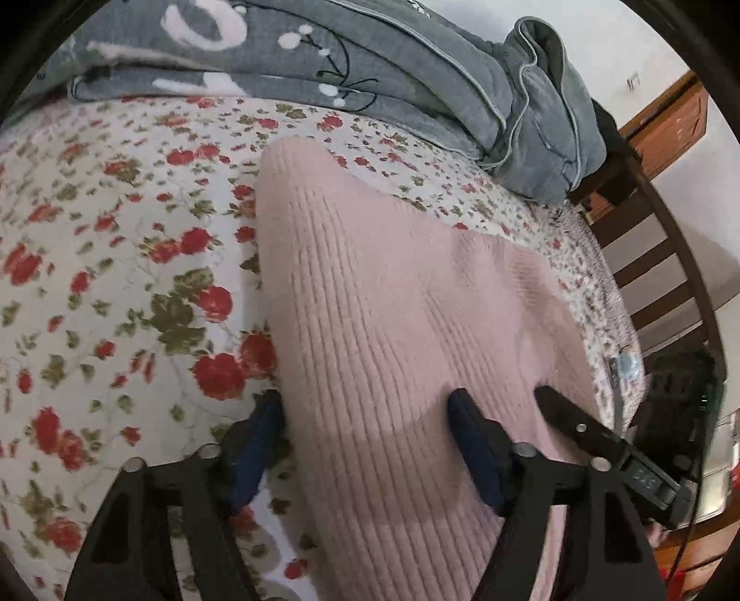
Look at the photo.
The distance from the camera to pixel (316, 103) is 24.4 centimeters.
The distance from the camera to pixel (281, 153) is 14.8 centimeters.
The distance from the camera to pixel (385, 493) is 8.4 centimeters.
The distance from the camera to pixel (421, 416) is 10.3 centimeters.
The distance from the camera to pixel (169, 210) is 13.0 centimeters.
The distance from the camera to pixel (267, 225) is 13.4 centimeters.
